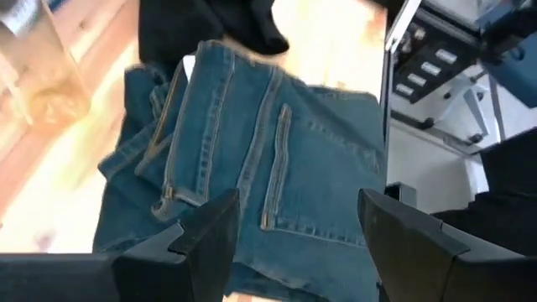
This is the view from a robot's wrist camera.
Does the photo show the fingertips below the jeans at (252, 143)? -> Yes.
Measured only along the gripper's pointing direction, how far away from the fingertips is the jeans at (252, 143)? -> Around 0.191 m forward.
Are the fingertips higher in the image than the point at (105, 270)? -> Yes.
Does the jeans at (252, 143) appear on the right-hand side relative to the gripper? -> No.
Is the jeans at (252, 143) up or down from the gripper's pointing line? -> It's down in the gripper's frame.
